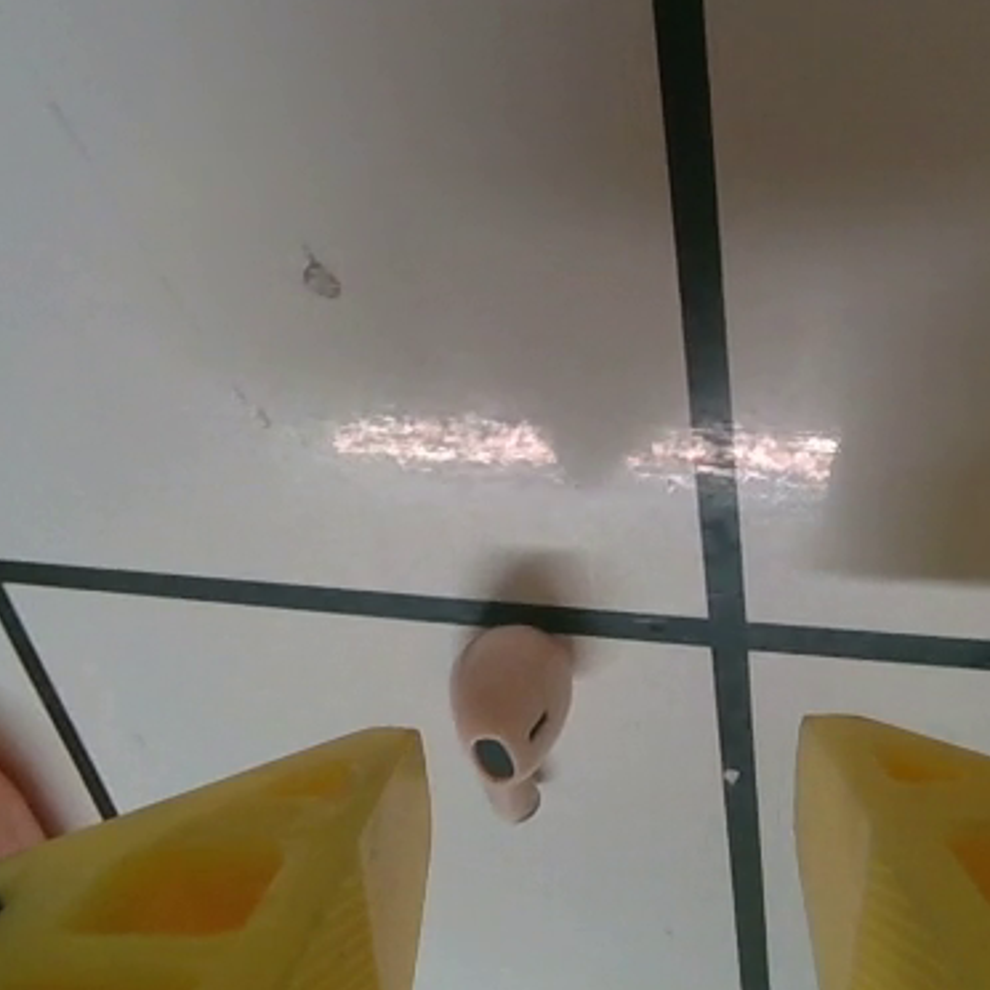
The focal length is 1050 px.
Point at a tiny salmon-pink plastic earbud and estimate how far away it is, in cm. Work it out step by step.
Position in the image: (512, 685)
Edge pixels: (456, 723), (562, 723)
Span in pixels = 562 - 456 = 106 px
Physical span ~ 1.2 cm
Distance from the camera = focal length * physical span / span in pixels = 1050 * 1.2 / 106 = 11.9 cm
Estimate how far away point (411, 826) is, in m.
0.087
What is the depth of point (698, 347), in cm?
9.6
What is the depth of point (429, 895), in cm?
15.2
